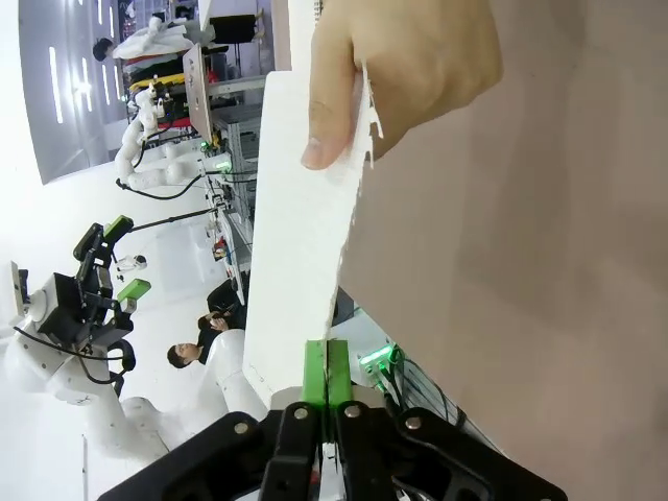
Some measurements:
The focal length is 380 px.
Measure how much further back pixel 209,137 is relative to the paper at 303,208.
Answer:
186.4 cm
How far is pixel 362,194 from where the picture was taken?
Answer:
52.1 cm
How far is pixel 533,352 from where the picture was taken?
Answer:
29.7 cm
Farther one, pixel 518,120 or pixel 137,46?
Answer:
pixel 137,46
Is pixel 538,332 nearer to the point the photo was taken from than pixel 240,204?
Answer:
yes
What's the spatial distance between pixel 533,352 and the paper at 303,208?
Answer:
24.5 cm
